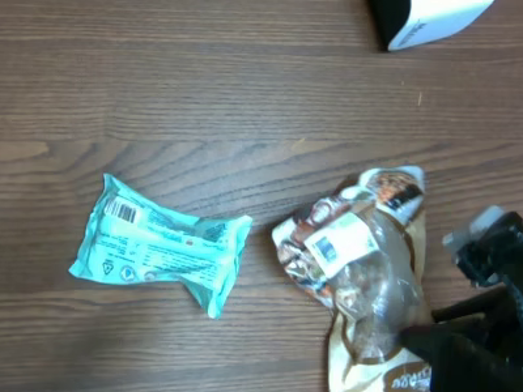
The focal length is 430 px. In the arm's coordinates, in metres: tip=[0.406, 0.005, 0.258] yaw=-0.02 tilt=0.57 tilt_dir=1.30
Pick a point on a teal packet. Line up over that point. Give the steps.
Teal packet: at (149, 245)
Spot straight below the gripper: (151, 280)
Offset right in the image ≈ -0.002 m
Offset up in the image ≈ 0.027 m
Image right, in the arm's axes = (cos(yaw), sin(yaw)) = (cos(-0.02), sin(-0.02)) = (1.000, -0.020)
Image up, in the arm's axes = (-sin(yaw), cos(yaw)) = (0.020, 1.000)
Move = offset right · image right + offset up · image up = -0.002 · (1.000, -0.020) + 0.027 · (0.020, 1.000) = (-0.001, 0.027) m
Goal = tip + move = (0.406, 0.005) + (-0.001, 0.027) = (0.405, 0.032) m
Length of the move = √((-0.001)² + 0.027²) = 0.027 m
Lined up before the move (within 0.02 m)? 0.027 ≥ 0.02, so no
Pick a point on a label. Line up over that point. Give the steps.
Label: at (340, 243)
Spot straight below the gripper: (151, 280)
Offset right in the image ≈ 0.150 m
Offset up in the image ≈ 0.030 m
Image right, in the arm's axes = (cos(yaw), sin(yaw)) = (cos(-0.02), sin(-0.02)) = (1.000, -0.020)
Image up, in the arm's axes = (-sin(yaw), cos(yaw)) = (0.020, 1.000)
Move = offset right · image right + offset up · image up = 0.150 · (1.000, -0.020) + 0.030 · (0.020, 1.000) = (0.151, 0.027) m
Goal = tip + move = (0.406, 0.005) + (0.151, 0.027) = (0.557, 0.032) m
Length of the move = √(0.151² + 0.027²) = 0.153 m
Lined up before the move (within 0.02 m)? 0.153 ≥ 0.02, so no
